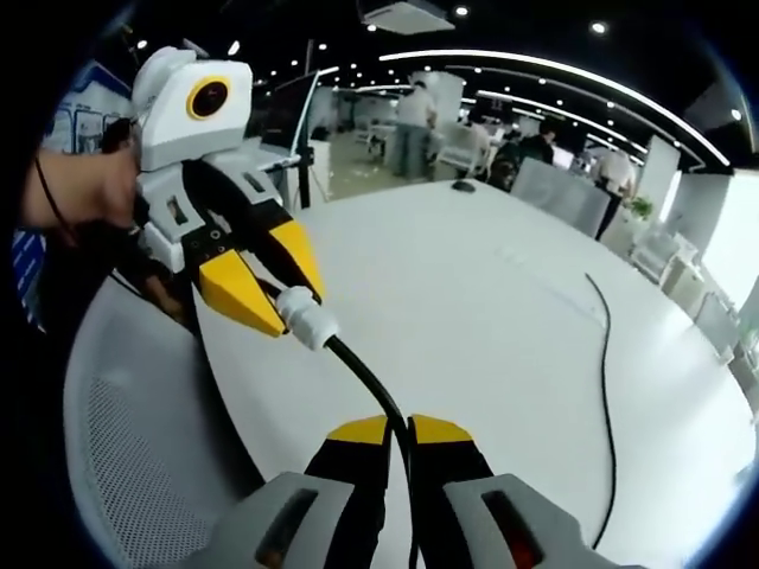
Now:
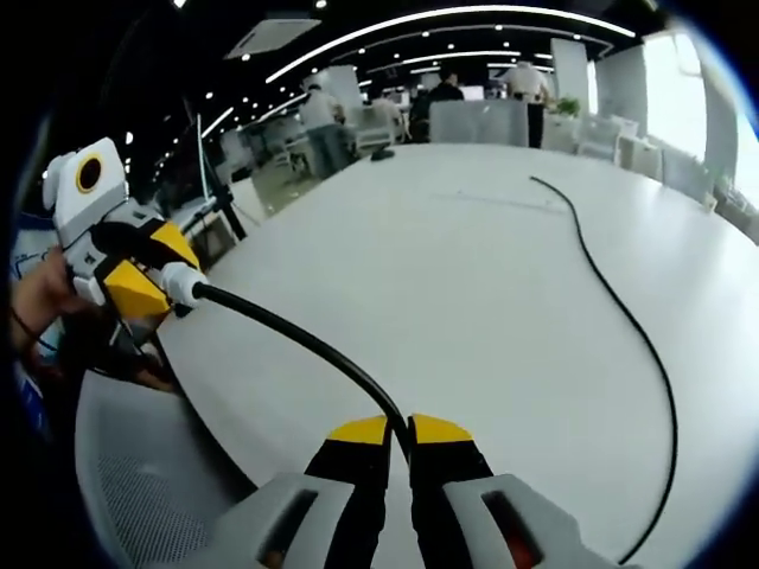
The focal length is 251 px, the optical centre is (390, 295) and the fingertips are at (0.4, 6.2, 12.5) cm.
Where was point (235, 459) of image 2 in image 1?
[243, 440]
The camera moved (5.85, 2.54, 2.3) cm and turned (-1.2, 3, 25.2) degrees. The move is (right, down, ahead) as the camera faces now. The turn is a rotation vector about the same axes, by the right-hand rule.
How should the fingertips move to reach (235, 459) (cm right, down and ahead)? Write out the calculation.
Same point in image 1: (243, 440)
Lens distortion: too large to triangulate
Depth ≈ 18.3 cm
Right of the camera ≈ -16.3 cm
Down from the camera ≈ 17.3 cm
Offset = (right, down, depth) - fingertips = (-16.3, 17.3, 18.3) - (0.4, 6.2, 12.5) = (-16.7, 11.1, 5.8) cm
If I closed now, would that point be between the fingertips? no
